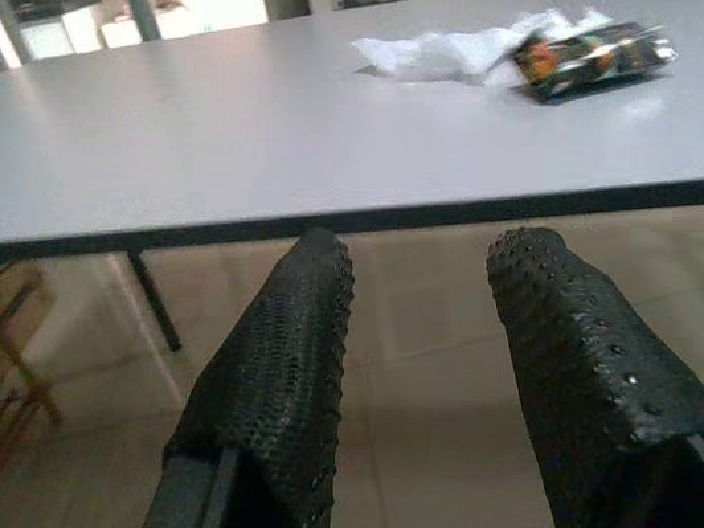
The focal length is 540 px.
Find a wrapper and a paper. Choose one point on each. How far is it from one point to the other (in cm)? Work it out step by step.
Wrapper: pixel (594, 58), depth ~ 35.3 cm
Paper: pixel (449, 53), depth ~ 42.3 cm
Difference across the image ~ 9.0 cm
Depth difference = 42.3 - 35.3 = 7.0 cm
Straight-line distance = sqrt(difference across the image**2 + depth difference**2) = sqrt(9.0**2 + 7.0**2) = 11.4 cm
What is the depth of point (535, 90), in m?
0.378
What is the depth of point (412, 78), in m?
0.446
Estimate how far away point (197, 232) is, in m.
0.307
